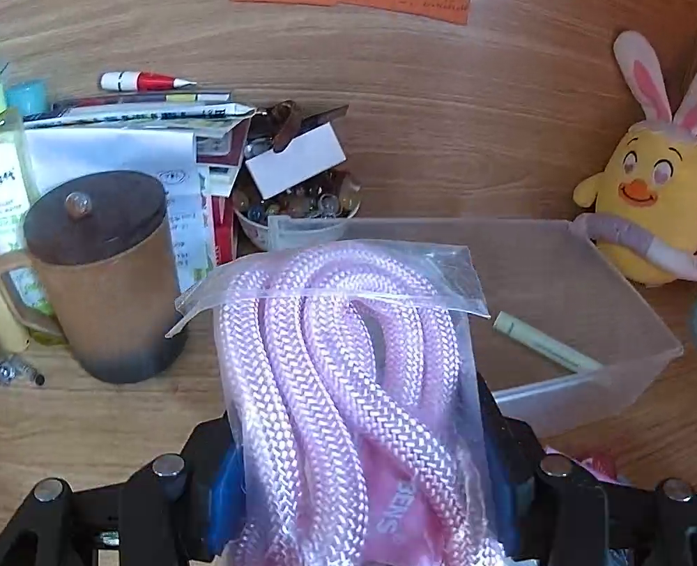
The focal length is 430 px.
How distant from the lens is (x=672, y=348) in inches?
8.82

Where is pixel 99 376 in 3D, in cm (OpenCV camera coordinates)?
(-16.5, 6.2, 24.5)

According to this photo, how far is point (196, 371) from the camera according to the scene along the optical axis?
275mm

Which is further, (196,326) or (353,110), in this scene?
(353,110)

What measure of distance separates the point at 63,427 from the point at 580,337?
1.323ft

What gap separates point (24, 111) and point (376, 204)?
354mm

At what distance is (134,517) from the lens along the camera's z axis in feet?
0.195

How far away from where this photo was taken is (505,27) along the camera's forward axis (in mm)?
337

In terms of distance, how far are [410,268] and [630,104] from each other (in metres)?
0.468

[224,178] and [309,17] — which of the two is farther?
[309,17]

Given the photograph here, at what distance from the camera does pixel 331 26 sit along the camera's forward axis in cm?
32.1

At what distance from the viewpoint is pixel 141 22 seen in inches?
11.19

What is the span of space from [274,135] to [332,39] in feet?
0.352

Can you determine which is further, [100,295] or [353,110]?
[353,110]

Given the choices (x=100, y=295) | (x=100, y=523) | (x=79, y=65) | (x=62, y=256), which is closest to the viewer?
(x=100, y=523)

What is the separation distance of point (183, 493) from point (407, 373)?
6.1 cm

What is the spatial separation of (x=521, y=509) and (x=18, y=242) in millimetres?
286

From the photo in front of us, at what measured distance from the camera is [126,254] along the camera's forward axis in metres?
0.200

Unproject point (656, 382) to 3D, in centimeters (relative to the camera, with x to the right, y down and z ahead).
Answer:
(26.8, 8.9, 29.8)

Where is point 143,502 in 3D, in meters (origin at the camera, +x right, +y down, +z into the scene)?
(-0.037, 0.040, 0.064)

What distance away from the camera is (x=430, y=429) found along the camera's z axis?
98 mm

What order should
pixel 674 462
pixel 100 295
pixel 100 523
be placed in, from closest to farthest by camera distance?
pixel 100 523 < pixel 100 295 < pixel 674 462

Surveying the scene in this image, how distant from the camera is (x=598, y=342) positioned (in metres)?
0.309
